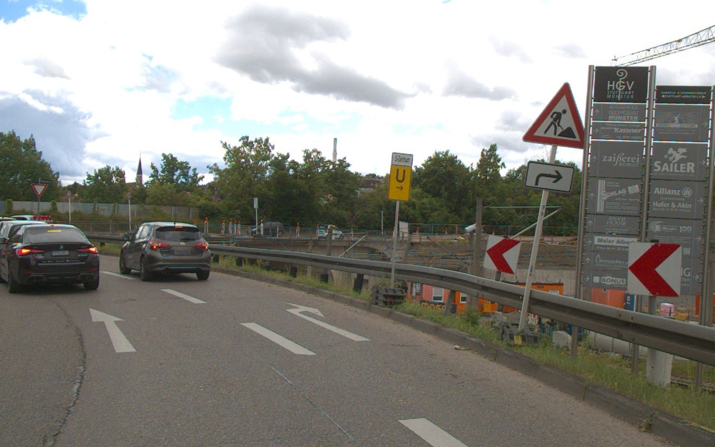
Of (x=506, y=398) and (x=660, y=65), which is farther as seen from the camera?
(x=660, y=65)

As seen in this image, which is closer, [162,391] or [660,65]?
[162,391]

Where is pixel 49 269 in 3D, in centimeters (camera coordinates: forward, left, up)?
(1528, 658, -94)

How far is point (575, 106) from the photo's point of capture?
8.68m

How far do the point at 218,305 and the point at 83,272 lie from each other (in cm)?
376

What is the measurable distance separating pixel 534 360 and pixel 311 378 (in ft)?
8.00

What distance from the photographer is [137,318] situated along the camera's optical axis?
1187cm

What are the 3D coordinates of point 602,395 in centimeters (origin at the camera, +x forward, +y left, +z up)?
(656, -226, -151)

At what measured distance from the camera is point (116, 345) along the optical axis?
9.20 m

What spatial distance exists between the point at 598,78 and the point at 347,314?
6080mm

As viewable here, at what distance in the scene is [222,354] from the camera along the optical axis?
866 cm

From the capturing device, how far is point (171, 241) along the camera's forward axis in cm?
1840

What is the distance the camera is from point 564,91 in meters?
8.62

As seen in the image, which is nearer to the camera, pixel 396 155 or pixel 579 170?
pixel 579 170

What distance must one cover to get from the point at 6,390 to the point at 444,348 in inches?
201

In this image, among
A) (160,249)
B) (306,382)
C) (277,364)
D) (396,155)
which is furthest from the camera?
(160,249)

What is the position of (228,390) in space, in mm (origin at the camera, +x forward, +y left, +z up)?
(6752, 1224, -1511)

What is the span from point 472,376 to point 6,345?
5.97 m

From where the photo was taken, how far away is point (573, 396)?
6.71 meters

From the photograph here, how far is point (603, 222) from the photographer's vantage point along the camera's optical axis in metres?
8.38

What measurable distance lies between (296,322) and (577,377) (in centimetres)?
581

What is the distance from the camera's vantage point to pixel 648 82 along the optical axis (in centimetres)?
830

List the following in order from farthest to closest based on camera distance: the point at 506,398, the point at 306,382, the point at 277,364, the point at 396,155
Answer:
the point at 396,155 → the point at 277,364 → the point at 306,382 → the point at 506,398
